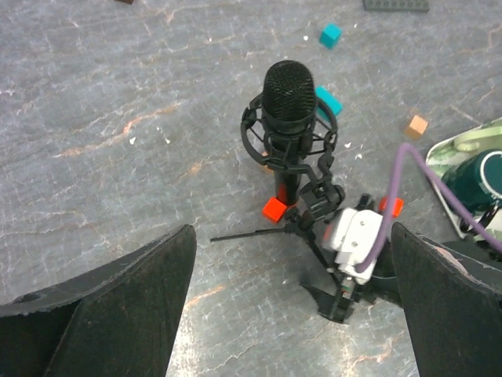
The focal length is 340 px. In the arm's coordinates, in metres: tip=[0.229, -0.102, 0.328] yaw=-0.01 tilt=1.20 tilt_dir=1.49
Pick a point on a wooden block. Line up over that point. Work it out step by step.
Wooden block: pixel (414, 131)
Going straight down, the gripper lands at: (255, 278)
Offset right in the image ≈ 0.243 m
Offset up in the image ≈ 0.221 m
Image right, in the arm's axes = (cos(yaw), sin(yaw)) = (cos(-0.01), sin(-0.01)) = (1.000, -0.010)
Image up, in the arm's axes = (-sin(yaw), cos(yaw)) = (0.010, 1.000)
Move = offset right × image right + offset up × image up = 0.243 × (1.000, -0.010) + 0.221 × (0.010, 1.000) = (0.245, 0.219) m
Target = tip + move = (0.229, -0.102) + (0.245, 0.219) = (0.474, 0.117) m
Length of the move = √(0.245² + 0.219²) = 0.329 m
Lined up before moving (within 0.02 m)? 0.329 ≥ 0.02, so no
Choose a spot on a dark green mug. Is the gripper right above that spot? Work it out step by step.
Dark green mug: pixel (485, 181)
Going straight down, the gripper lands at: (255, 278)
Offset right in the image ≈ 0.297 m
Offset up in the image ≈ 0.118 m
Image right, in the arm's axes = (cos(yaw), sin(yaw)) = (cos(-0.01), sin(-0.01)) = (1.000, -0.010)
Image up, in the arm's axes = (-sin(yaw), cos(yaw)) = (0.010, 1.000)
Move = offset right × image right + offset up × image up = 0.297 × (1.000, -0.010) + 0.118 × (0.010, 1.000) = (0.298, 0.115) m
Target = tip + move = (0.229, -0.102) + (0.298, 0.115) = (0.527, 0.013) m
Length of the move = √(0.298² + 0.115²) = 0.319 m
Lined up (within 0.02 m)? 0.319 ≥ 0.02, so no
